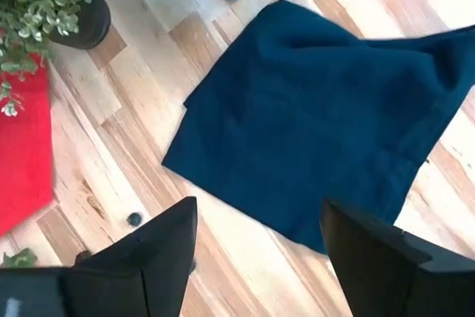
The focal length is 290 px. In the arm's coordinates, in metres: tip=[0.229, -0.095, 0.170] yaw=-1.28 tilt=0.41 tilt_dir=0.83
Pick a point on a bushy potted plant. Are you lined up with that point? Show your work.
Bushy potted plant: at (2, 30)
Going straight down, the gripper lands at: (285, 177)
Error right in the picture ≈ -0.180 m
Error up in the picture ≈ 0.103 m
Picture right, in the arm's axes = (cos(yaw), sin(yaw)) = (cos(-1.28), sin(-1.28)) = (0.287, -0.958)
Picture up, in the arm's axes = (-sin(yaw), cos(yaw)) = (0.958, 0.287)
Move = error right × picture right + error up × picture up = -0.180 × (0.287, -0.958) + 0.103 × (0.958, 0.287) = (0.047, 0.202) m
New position = tip + move = (0.229, -0.095) + (0.047, 0.202) = (0.276, 0.107) m
Distance to move = √(0.047² + 0.202²) = 0.207 m
Lined up (within 0.02 m)? 0.207 ≥ 0.02, so no
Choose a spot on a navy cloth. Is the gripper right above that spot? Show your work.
Navy cloth: at (322, 106)
Going straight down, the gripper lands at: (285, 177)
Error right in the picture ≈ 0.034 m
Error up in the picture ≈ 0.066 m
Picture right, in the arm's axes = (cos(yaw), sin(yaw)) = (cos(-1.28), sin(-1.28)) = (0.287, -0.958)
Picture up, in the arm's axes = (-sin(yaw), cos(yaw)) = (0.958, 0.287)
Move = error right × picture right + error up × picture up = 0.034 × (0.287, -0.958) + 0.066 × (0.958, 0.287) = (0.073, -0.014) m
New position = tip + move = (0.229, -0.095) + (0.073, -0.014) = (0.302, -0.109) m
Distance to move = √(0.073² + (-0.014)²) = 0.074 m
Lined up (within 0.02 m)? 0.074 ≥ 0.02, so no
